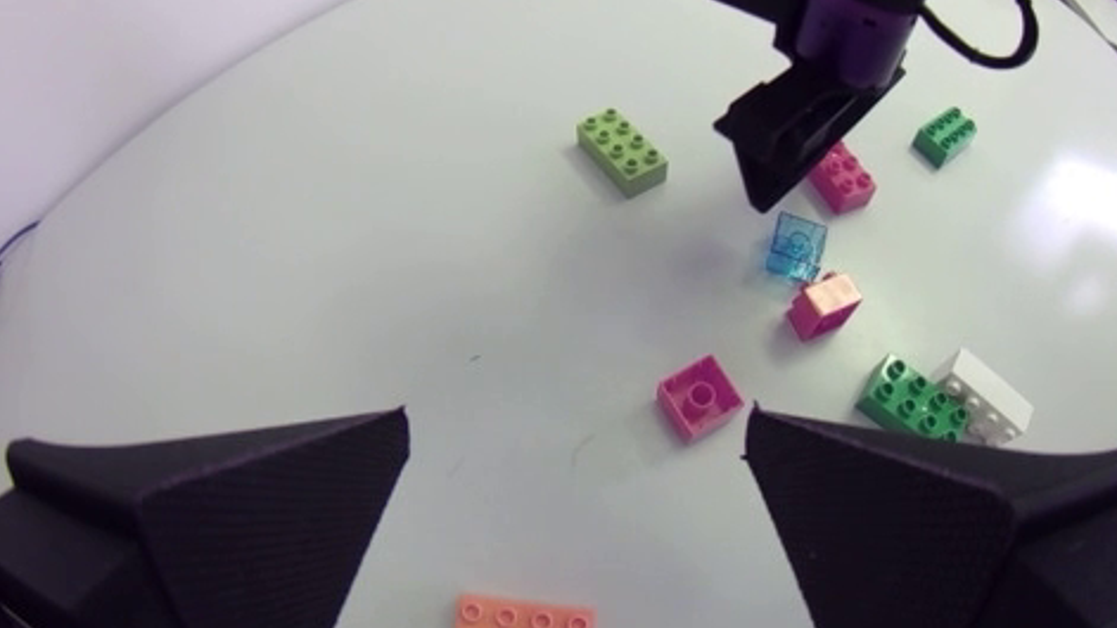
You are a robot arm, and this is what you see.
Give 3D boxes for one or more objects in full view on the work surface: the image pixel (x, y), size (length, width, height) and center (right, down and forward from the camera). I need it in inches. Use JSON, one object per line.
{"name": "pink toy brick", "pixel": [824, 304], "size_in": [1.4, 0.9, 1.2], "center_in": [5.7, 0.0, 10.7]}
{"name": "pink toy brick", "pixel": [698, 399], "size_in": [1.4, 1.3, 0.9], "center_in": [2.7, 1.8, 10.3]}
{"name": "green toy brick", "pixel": [634, 164], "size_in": [2.6, 1.4, 0.9], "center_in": [1.6, -4.1, 13.5]}

